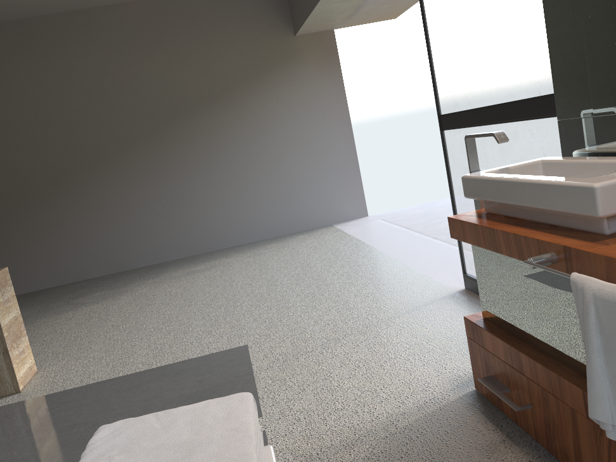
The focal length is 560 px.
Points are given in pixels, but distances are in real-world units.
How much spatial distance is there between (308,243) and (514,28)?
290 cm

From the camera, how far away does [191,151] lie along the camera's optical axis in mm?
6654

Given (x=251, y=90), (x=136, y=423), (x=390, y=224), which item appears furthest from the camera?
(x=251, y=90)

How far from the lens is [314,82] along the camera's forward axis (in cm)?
680

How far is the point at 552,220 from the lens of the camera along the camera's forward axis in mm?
1653

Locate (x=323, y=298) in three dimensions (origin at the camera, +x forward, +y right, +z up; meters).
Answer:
(3.91, 0.11, -0.47)

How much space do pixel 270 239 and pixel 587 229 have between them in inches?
216

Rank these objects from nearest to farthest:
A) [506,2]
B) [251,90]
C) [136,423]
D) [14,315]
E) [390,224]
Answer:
[136,423], [14,315], [506,2], [390,224], [251,90]

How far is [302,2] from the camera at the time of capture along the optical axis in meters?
5.89

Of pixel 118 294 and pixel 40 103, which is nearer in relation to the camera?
pixel 118 294

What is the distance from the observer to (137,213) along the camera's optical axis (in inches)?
261

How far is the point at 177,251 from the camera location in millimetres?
6777

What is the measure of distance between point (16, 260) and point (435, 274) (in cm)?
495

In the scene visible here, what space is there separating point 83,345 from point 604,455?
341 centimetres

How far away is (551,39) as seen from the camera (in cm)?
204

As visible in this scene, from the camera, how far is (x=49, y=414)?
9.36 ft

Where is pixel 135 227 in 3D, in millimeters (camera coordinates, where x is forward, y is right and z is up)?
(6657, -2049, 38)

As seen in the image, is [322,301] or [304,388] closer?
[304,388]

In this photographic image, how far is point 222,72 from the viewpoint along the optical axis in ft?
21.7

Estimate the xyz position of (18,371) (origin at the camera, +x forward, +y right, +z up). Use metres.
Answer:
(3.27, -1.69, -0.82)

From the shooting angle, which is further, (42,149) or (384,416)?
(42,149)

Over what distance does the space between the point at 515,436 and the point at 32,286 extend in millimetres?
6075

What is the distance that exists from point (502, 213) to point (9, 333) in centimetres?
284
